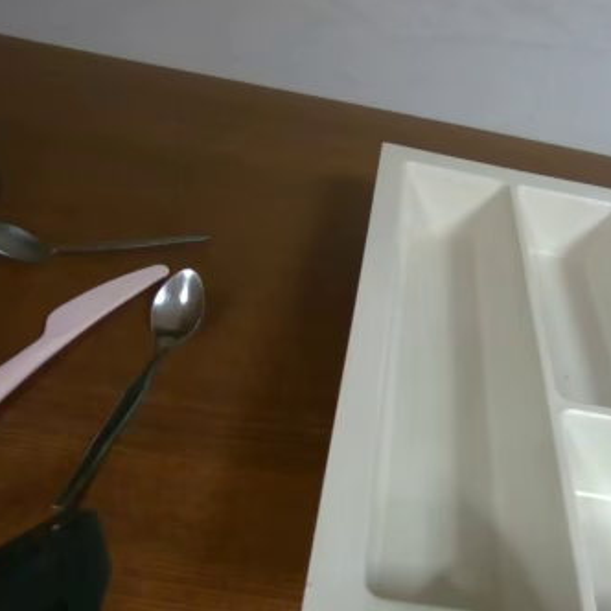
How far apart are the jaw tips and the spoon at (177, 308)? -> About 24.3 cm.
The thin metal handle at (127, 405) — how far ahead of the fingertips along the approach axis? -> About 16.0 cm.
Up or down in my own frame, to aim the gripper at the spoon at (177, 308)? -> Down.
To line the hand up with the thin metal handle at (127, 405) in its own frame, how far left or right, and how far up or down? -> Left: 12.3 cm, down: 8.2 cm.
